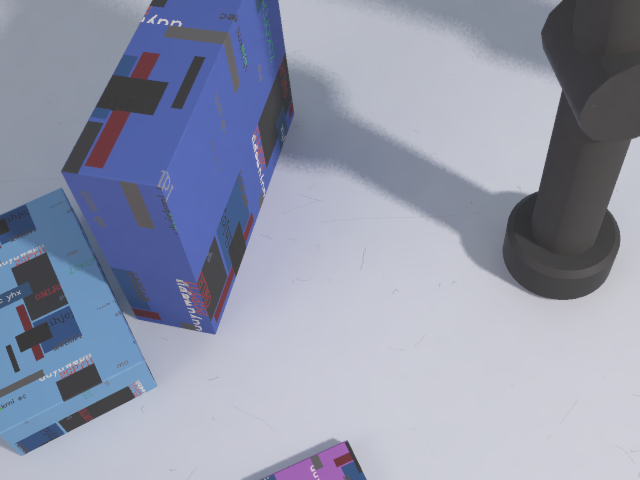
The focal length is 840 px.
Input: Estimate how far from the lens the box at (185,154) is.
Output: 47 centimetres
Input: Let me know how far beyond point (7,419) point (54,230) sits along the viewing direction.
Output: 8 centimetres
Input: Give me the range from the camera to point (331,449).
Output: 51 centimetres
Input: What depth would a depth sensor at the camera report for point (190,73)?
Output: 49 centimetres
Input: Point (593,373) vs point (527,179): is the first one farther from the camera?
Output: No
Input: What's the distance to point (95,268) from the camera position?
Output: 57 centimetres
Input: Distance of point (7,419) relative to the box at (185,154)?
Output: 20 centimetres
